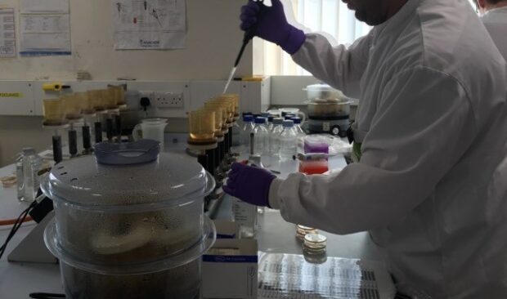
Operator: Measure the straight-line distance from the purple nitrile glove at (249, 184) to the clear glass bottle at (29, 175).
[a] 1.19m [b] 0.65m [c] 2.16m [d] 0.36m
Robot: b
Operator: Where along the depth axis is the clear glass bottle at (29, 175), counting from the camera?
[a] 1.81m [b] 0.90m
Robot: a
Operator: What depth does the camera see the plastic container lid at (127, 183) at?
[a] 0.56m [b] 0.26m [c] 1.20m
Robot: c
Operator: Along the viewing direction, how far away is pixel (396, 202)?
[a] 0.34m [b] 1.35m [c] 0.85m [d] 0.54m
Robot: b
